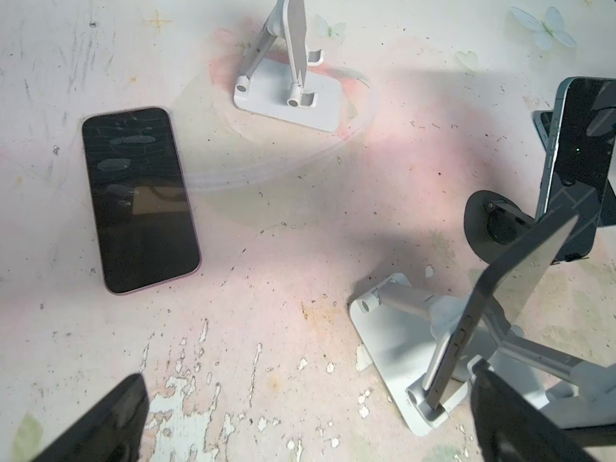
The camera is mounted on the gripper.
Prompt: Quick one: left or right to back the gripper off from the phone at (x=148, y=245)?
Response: Right

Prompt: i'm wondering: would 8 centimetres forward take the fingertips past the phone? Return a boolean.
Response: False

